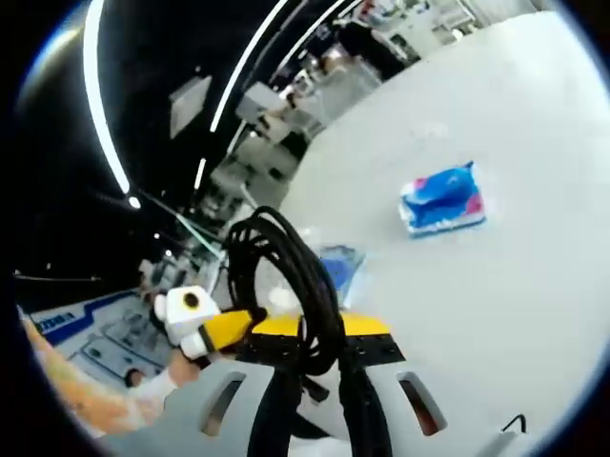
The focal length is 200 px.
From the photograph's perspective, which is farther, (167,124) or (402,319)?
(167,124)

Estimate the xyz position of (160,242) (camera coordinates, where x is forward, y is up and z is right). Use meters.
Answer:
(3.465, -0.436, -3.431)

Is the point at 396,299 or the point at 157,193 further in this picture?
the point at 157,193

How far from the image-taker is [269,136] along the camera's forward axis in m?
3.242

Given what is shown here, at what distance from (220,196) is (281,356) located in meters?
5.358

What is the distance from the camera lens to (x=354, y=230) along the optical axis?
0.421 metres

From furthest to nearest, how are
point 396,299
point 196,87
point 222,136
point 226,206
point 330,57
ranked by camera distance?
1. point 226,206
2. point 222,136
3. point 196,87
4. point 330,57
5. point 396,299

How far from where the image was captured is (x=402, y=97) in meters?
0.546

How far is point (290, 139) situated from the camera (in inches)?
137.39

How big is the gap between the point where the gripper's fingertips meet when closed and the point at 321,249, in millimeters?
332

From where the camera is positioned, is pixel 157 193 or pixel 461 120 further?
pixel 157 193

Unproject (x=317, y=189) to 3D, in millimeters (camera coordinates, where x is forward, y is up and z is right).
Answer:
(697, 114, 5)

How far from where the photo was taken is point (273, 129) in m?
3.169

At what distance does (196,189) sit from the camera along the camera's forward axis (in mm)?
4557

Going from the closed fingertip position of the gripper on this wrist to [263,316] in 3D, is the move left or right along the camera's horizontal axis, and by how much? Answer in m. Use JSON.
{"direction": "left", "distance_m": 0.051}

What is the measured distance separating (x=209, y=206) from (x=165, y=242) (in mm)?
1593

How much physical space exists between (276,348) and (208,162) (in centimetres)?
541.2

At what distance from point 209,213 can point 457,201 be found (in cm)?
544.9

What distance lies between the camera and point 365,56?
194.4cm

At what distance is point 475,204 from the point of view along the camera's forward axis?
215 mm

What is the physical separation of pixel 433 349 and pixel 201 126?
4.903m

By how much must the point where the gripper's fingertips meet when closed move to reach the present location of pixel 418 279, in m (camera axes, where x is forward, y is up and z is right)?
(0.119, -0.023, 0.130)

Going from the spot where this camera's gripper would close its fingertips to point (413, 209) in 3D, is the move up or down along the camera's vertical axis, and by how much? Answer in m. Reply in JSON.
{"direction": "up", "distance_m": 0.075}

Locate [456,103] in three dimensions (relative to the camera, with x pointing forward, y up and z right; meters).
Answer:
(0.327, 0.281, 0.328)

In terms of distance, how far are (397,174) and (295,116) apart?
301.4 cm

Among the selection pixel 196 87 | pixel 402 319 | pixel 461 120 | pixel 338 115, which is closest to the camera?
pixel 402 319

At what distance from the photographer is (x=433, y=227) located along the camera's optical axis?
0.263m
